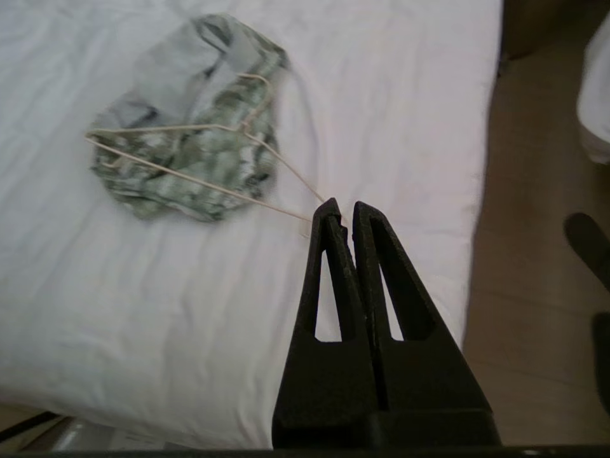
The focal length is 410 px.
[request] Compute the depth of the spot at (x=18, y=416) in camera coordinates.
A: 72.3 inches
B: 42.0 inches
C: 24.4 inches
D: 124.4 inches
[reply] B
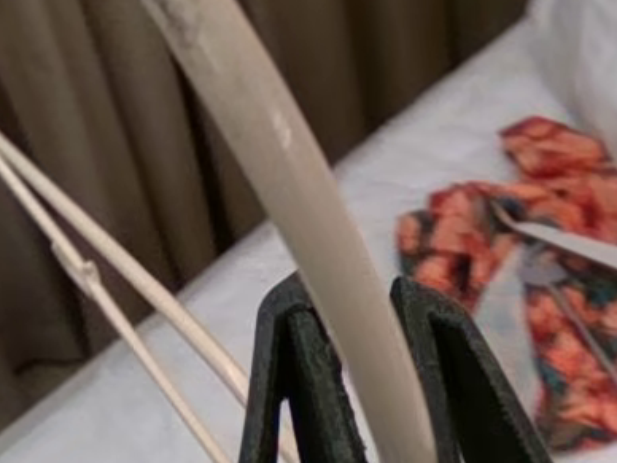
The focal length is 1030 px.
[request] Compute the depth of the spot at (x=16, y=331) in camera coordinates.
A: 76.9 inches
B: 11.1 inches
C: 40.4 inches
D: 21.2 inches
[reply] A
